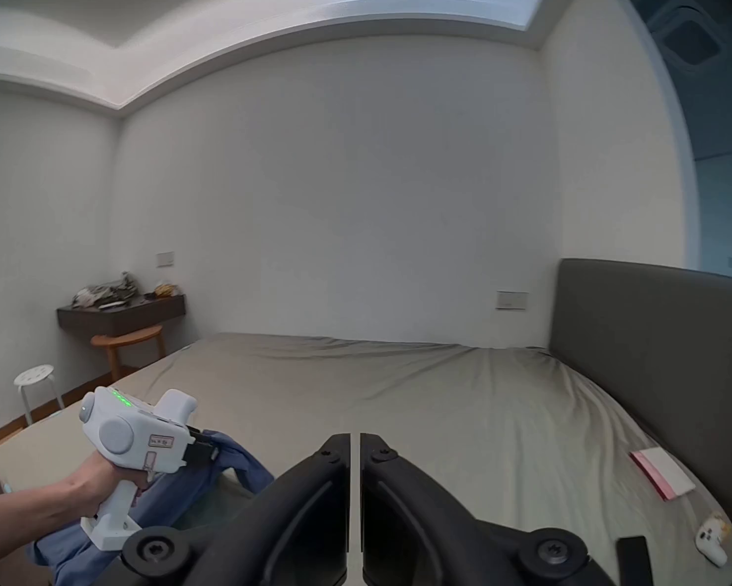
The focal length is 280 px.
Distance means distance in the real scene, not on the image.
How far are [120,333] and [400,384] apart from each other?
1446 mm

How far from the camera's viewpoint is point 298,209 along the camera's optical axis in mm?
1467

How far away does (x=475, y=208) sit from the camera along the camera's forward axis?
133.5 cm

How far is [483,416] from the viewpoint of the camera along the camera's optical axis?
75.2 cm

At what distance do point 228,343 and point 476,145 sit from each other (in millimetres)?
1700

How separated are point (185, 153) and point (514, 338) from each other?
238.5 centimetres

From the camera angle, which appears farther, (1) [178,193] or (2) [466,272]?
(1) [178,193]

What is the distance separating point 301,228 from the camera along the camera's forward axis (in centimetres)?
147.9

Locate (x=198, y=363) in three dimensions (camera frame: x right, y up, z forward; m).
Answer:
(-0.773, -0.309, 1.109)

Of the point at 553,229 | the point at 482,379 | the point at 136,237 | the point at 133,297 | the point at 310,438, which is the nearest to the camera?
the point at 310,438

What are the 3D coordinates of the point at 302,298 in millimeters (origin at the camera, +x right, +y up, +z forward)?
(-351, -30, 1526)

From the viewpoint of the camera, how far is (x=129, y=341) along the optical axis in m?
1.054

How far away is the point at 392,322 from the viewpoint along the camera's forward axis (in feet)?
4.820

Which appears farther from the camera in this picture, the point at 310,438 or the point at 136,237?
the point at 136,237

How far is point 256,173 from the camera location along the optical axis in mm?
1477

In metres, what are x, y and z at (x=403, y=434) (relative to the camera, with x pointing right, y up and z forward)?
(0.102, -0.375, 0.679)

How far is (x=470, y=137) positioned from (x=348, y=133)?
2.112 ft

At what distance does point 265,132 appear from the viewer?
143.9cm

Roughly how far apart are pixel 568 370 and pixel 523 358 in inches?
9.47

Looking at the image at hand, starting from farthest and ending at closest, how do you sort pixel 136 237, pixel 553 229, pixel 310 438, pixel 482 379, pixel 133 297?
pixel 136 237 → pixel 133 297 → pixel 553 229 → pixel 482 379 → pixel 310 438

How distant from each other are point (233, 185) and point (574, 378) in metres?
2.045

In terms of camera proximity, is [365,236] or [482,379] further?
[365,236]

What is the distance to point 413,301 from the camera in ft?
4.726
